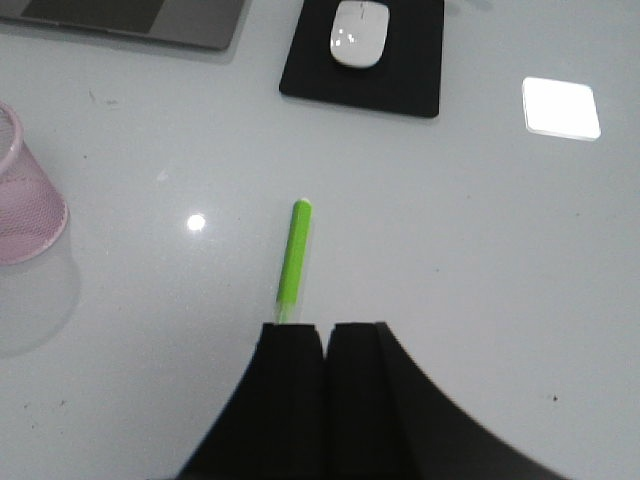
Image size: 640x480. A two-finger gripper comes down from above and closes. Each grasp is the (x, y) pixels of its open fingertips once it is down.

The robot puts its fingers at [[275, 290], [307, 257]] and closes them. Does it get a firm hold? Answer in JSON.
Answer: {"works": false, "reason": "slips"}

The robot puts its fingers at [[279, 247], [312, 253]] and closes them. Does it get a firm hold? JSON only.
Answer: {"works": true}

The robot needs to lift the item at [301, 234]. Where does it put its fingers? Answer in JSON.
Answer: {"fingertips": [[272, 249], [317, 256]]}

